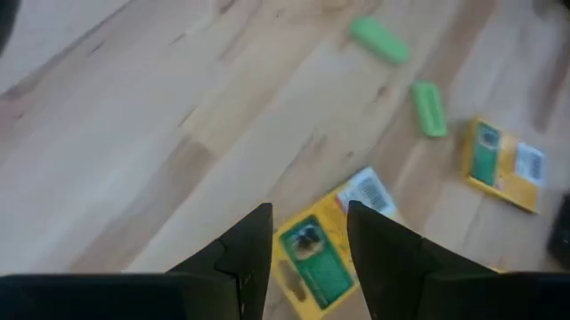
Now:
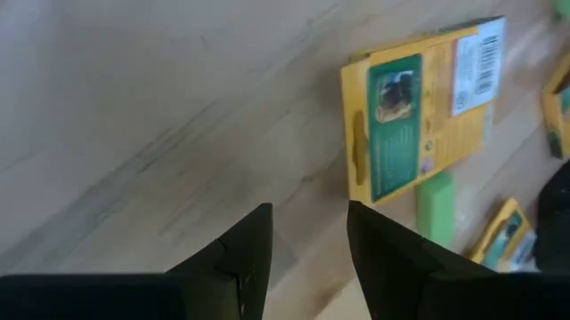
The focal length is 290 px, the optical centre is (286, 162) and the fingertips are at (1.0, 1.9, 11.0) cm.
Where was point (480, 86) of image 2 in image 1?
[380, 206]
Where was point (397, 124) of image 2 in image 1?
[316, 256]
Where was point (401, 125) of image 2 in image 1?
[319, 256]
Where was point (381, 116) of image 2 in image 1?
[301, 255]
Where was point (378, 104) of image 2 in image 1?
[295, 250]
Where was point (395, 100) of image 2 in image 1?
[307, 244]
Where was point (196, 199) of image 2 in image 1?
out of view
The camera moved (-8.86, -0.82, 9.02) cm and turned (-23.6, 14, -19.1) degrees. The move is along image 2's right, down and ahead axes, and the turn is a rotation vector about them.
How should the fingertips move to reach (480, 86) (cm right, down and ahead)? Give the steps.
Same point in image 1: (380, 206)
Lens distortion: small
Corrected for the turn = (380, 206) rotated by (23.6, -14, 19.1) degrees = (308, 103)
Shift in x = 308 − 480 = -172 px
Pixels from centre = 308 − 286 = 22 px
Depth = (focal length × move right − pixels from centre × move ahead) / shift = (290 × (-8.86) − 22 × 9.02) / (-172) = (-2569.4 − 198.44) / (-172) = -2767.84 / (-172) = 16.1 cm
Right of the camera ≈ 10.9 cm
Down from the camera ≈ -4.3 cm
From the fingertips = (right, down, depth) − fingertips = (10.9, -4.3, 16.1) − (1.0, 1.9, 11.0) = (9.9, -6.2, 5.1) cm
Between the fingers? no
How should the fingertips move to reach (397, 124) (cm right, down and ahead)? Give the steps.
Same point in image 1: (316, 256)
Lens distortion: small
Corrected for the turn = (316, 256) rotated by (23.6, -14, 19.1) degrees = (233, 128)
Shift in x = 233 − 397 = -164 px
Pixels from centre = 233 − 286 = -53 px
Depth = (focal length × move right − pixels from centre × move ahead) / shift = (290 × (-8.86) − (-53) × 9.02) / (-164) = (-2569.4 − (-478.06)) / (-164) = -2091.34 / (-164) = 12.8 cm
Right of the camera = (x − centre x) × depth / focal length = (397 − 286) × 12.8 / 290 = 4.9 cm
Down from the camera = (y − centre y) × depth / focal length = (124 − 162) × 12.8 / 290 = -1.7 cm
From the fingertips = (right, down, depth) − fingertips = (4.9, -1.7, 12.8) − (1.0, 1.9, 11.0) = (3.9, -3.6, 1.8) cm
Between the fingers? no
